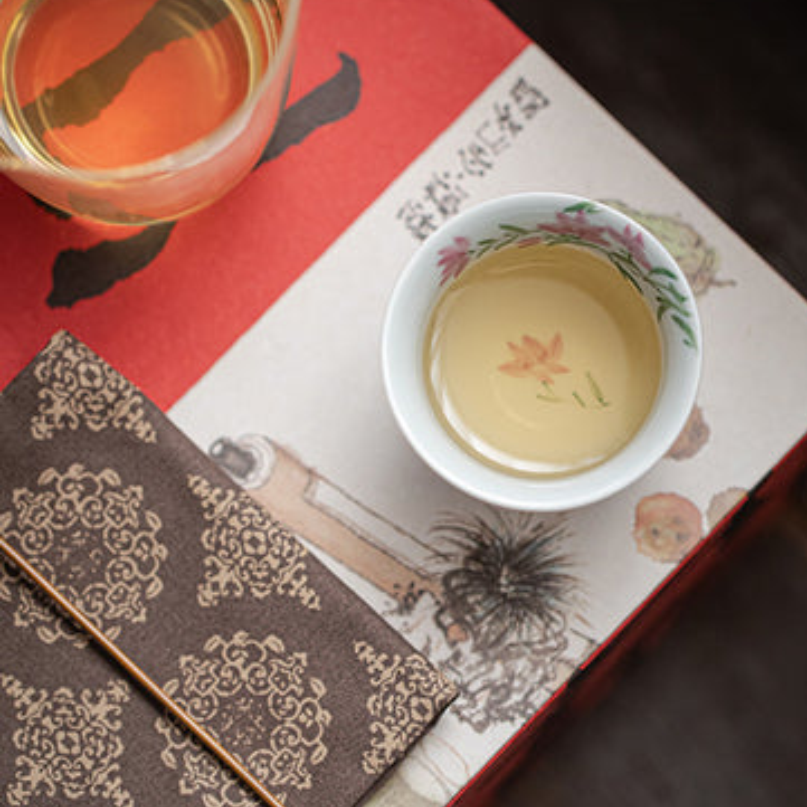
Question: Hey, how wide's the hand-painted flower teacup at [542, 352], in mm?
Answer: Probably around 68 mm.

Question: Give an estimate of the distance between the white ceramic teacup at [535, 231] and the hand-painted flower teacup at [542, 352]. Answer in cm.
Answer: It's about 2.8 cm.

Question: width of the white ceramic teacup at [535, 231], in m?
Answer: Probably around 0.067 m.

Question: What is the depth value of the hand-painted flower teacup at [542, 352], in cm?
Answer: It's about 46.4 cm away.

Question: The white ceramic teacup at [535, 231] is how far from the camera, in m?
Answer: That's 0.453 m.

